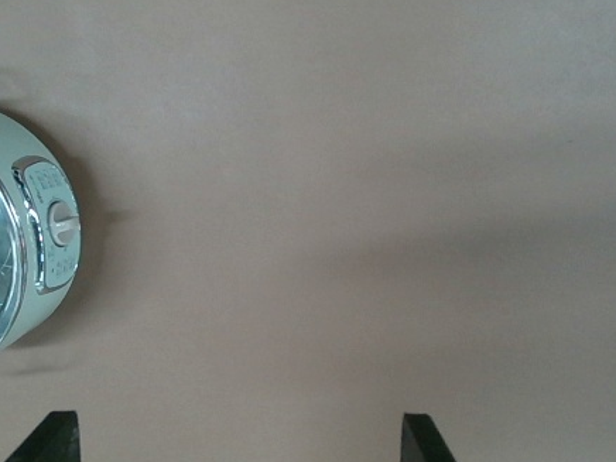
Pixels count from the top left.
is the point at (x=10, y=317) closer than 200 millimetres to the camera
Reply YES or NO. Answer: NO
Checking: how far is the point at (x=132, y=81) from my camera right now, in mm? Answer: 534 millimetres from the camera.
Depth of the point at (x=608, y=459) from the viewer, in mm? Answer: Roughly 621 millimetres from the viewpoint.
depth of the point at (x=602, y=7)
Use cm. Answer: The point at (x=602, y=7) sits about 53.2 centimetres away.
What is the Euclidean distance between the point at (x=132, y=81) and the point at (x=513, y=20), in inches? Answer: Straight line: 14.7 inches.
